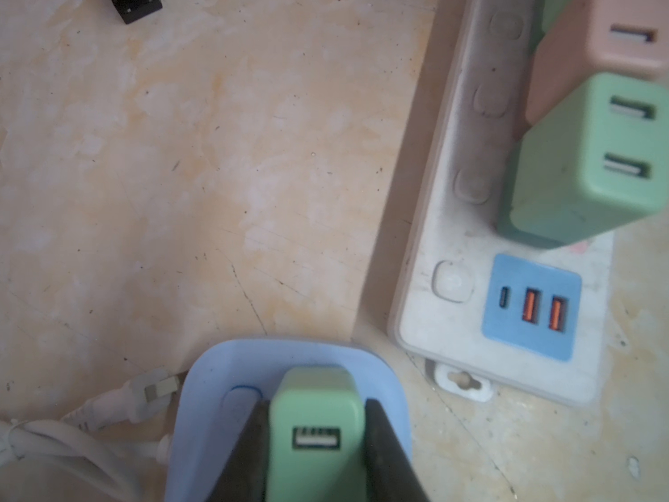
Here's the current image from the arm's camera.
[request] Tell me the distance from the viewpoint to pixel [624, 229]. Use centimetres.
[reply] 16.2
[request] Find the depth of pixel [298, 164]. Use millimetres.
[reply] 178
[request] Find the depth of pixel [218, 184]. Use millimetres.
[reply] 178
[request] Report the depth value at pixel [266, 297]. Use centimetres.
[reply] 16.4
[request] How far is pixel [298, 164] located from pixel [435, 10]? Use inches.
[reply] 5.1
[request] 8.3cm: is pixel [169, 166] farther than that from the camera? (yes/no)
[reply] Yes.
